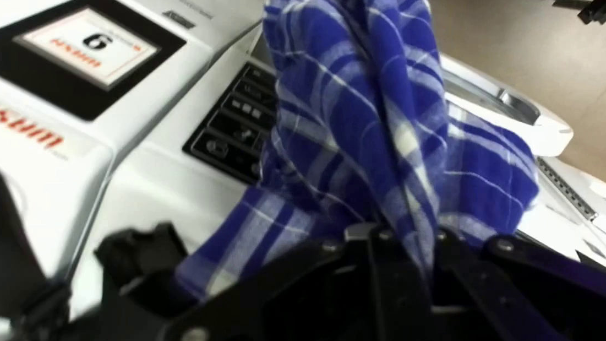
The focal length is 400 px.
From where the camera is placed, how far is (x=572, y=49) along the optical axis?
127.4 centimetres

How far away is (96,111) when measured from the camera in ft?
1.073

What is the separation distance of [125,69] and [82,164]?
125mm

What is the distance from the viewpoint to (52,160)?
28.5 centimetres

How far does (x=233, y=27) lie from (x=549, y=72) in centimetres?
118.7

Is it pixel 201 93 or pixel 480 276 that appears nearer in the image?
pixel 480 276

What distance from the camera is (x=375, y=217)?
0.482 ft

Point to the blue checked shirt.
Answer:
(338, 99)

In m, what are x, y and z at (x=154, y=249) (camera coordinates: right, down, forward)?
(-0.107, 0.058, 0.296)

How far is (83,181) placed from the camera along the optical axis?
0.966ft

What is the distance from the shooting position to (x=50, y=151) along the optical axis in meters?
0.285

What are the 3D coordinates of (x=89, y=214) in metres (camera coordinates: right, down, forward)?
(-0.163, 0.034, 0.313)

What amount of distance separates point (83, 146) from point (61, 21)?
6.59 inches

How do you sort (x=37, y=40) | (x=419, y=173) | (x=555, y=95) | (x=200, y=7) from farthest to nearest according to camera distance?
(x=555, y=95) → (x=200, y=7) → (x=37, y=40) → (x=419, y=173)

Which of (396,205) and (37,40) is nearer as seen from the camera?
(396,205)

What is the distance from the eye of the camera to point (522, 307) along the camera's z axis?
0.086m

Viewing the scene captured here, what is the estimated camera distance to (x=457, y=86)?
87.7 cm

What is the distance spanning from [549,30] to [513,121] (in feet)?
2.903
